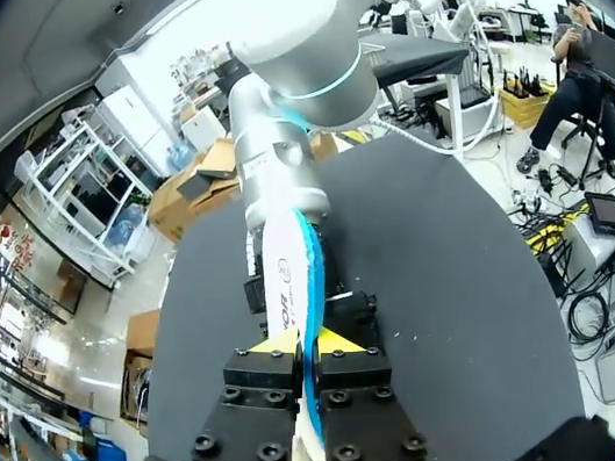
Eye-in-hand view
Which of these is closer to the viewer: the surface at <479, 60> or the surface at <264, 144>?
The closer one is the surface at <264, 144>.
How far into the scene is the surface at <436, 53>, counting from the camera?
Depth: 0.791 meters.
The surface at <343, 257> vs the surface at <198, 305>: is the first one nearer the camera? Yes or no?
Yes
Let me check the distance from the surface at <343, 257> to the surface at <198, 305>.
About 0.295 meters apart.
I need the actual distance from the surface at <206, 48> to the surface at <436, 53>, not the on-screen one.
4.153 meters or so.
